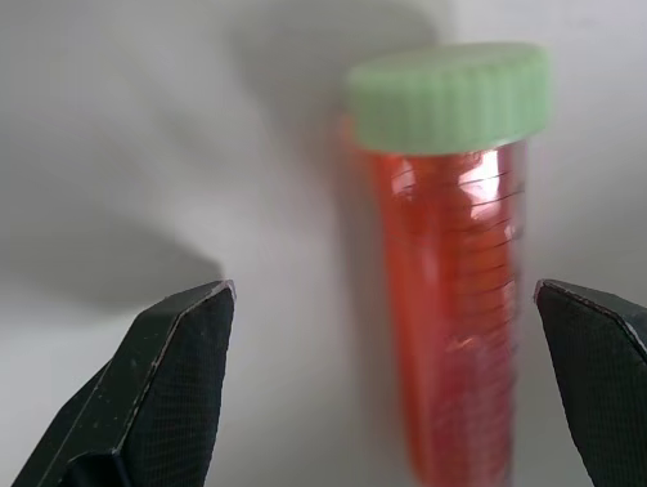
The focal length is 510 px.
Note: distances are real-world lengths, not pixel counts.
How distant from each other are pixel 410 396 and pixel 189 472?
66 mm

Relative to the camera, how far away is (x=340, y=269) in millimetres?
117

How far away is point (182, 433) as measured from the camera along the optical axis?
7.2 cm

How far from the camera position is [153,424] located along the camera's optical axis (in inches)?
2.55

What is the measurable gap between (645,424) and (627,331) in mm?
13

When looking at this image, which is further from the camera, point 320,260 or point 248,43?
point 320,260

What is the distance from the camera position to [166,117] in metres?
0.096

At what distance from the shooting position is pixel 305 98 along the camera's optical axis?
0.331 feet

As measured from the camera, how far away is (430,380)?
0.385 ft

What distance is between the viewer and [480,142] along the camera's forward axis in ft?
0.280

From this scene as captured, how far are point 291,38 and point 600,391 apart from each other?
8.1 centimetres

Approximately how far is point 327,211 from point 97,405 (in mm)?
62

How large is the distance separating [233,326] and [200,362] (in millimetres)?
31

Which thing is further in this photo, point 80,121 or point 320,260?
point 320,260

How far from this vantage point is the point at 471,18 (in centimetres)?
10.5

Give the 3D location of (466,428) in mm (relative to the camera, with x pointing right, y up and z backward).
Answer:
(35, -45, -122)

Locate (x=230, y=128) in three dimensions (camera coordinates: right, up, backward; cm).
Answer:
(-1.8, 2.2, -10.0)

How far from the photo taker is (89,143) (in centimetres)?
9.4

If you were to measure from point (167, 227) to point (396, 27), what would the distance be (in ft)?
0.198

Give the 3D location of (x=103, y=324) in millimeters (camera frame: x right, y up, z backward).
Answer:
(-46, -17, -107)
